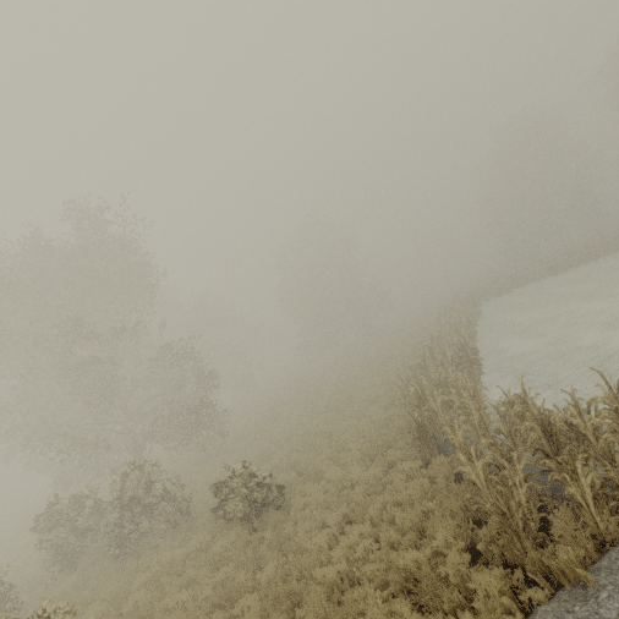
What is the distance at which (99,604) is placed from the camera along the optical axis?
35.9ft

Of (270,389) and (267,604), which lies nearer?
(267,604)

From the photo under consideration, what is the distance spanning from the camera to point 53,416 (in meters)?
24.4

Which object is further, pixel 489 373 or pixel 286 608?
pixel 489 373

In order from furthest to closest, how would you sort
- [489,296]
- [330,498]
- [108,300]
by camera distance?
[489,296] > [108,300] > [330,498]

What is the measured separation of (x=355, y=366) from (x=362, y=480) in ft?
67.2

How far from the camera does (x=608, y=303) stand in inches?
810

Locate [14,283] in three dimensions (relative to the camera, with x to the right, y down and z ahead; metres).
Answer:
(-14.46, -1.25, 19.34)

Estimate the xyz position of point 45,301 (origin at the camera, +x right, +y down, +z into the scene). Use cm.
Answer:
(-1403, -38, 2099)

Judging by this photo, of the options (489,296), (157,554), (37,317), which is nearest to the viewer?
(157,554)

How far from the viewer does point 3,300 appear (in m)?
20.0

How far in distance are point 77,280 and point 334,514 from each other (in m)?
19.4

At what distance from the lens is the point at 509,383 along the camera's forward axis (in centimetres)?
1524

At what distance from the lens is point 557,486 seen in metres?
8.16

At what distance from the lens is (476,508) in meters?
8.11

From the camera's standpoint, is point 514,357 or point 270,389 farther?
point 270,389

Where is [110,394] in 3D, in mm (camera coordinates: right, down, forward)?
(-10311, 4454, 20324)

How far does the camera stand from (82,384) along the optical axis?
65.8 ft

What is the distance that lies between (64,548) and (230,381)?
3481cm
